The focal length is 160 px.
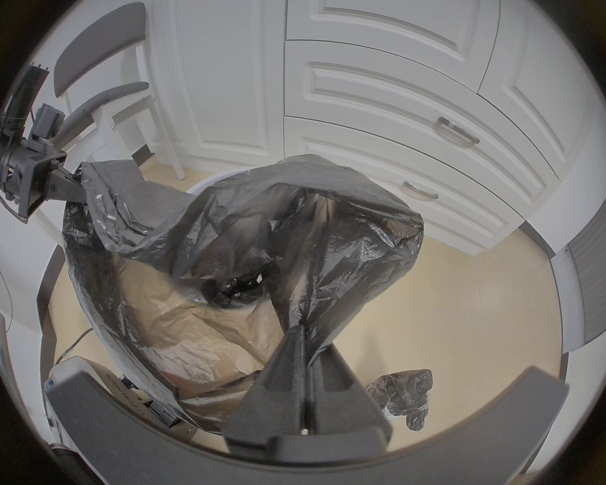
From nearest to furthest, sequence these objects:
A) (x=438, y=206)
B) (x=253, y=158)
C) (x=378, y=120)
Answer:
(x=378, y=120), (x=438, y=206), (x=253, y=158)

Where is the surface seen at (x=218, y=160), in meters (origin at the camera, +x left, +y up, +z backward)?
(0.329, 0.321, -0.555)

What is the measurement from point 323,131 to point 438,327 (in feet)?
1.987

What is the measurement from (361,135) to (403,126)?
0.098m

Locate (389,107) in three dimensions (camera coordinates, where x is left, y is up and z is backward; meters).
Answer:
(-0.179, 0.281, -0.254)

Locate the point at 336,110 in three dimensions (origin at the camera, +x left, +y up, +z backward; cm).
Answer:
(-7.5, 29.5, -30.0)

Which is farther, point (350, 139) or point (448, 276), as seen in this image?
point (448, 276)

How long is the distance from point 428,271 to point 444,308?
0.126 metres

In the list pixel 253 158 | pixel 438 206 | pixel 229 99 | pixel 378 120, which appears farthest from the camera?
pixel 253 158

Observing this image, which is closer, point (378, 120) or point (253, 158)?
point (378, 120)

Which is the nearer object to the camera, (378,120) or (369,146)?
(378,120)

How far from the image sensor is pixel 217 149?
0.496 m

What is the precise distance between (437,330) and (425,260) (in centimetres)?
21.8

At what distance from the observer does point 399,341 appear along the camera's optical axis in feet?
1.086

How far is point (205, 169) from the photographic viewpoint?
620mm

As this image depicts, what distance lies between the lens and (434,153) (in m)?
0.285

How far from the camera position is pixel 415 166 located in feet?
1.084

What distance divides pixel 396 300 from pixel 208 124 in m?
0.779

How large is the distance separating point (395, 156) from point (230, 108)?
46.2 centimetres

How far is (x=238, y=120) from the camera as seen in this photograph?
0.388m

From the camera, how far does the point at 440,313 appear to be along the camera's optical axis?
0.364m

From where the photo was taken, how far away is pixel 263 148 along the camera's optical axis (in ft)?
1.478

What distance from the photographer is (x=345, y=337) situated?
0.340 meters
